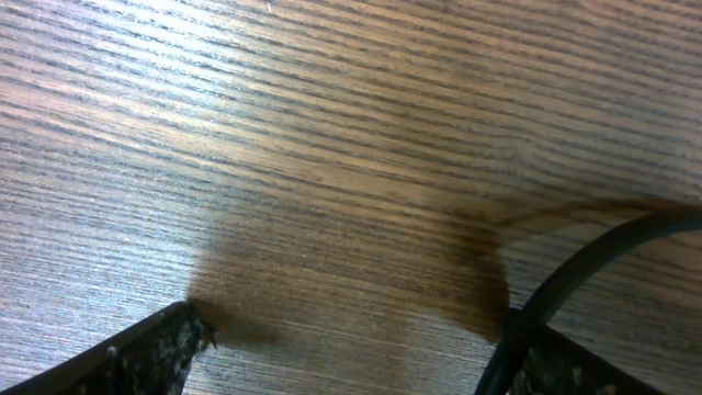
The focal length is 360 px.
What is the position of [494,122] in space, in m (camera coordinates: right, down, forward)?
(0.034, -0.018, 0.086)

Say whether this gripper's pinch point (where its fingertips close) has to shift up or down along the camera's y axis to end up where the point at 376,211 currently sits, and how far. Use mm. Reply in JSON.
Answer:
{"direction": "up", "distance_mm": 31}

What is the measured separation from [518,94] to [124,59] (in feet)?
0.305

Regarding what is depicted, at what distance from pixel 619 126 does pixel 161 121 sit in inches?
4.38

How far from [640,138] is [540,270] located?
0.040m

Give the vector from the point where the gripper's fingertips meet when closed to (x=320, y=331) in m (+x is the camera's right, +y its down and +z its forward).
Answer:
(-0.008, 0.003, 0.004)

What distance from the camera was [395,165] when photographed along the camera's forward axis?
0.088 meters

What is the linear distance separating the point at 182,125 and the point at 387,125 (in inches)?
1.95

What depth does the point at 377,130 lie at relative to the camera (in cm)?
8.6

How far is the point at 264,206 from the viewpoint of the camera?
91mm

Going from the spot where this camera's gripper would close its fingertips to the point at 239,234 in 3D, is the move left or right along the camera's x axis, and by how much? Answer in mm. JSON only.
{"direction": "left", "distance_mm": 28}

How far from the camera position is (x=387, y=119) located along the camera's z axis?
8.6cm

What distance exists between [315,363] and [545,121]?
0.089 m

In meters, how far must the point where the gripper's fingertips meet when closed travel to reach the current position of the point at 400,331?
0.016

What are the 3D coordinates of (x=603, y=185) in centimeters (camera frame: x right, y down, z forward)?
(6.4, -0.3, 8.9)

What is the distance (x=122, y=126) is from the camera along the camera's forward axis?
8.6 centimetres

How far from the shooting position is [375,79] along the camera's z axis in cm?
8.3

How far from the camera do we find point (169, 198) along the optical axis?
0.090 m

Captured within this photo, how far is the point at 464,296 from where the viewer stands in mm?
96

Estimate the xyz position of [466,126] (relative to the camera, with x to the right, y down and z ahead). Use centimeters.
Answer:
(2.8, -1.7, 8.6)

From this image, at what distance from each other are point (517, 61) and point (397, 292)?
64 millimetres

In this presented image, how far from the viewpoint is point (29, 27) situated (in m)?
0.081
